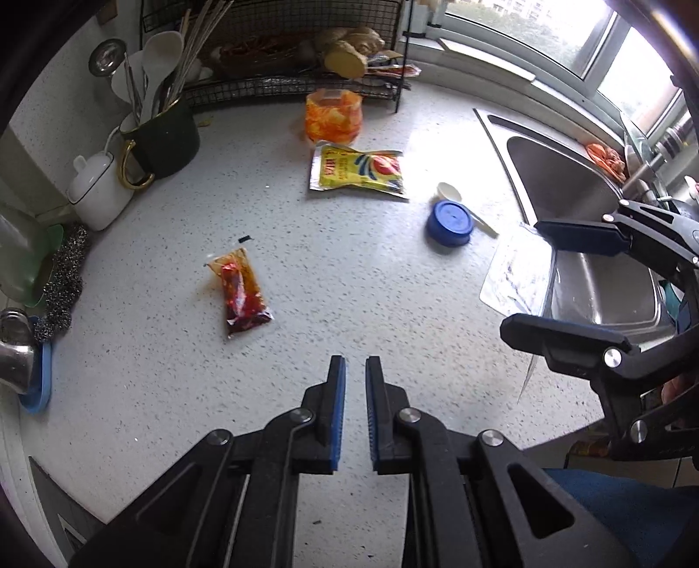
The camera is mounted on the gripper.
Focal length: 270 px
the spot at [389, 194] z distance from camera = 247 mm
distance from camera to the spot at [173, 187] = 235 mm
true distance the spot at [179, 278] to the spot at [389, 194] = 213 mm
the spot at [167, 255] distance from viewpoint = 208 mm
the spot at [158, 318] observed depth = 188 mm
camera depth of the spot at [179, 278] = 201 mm
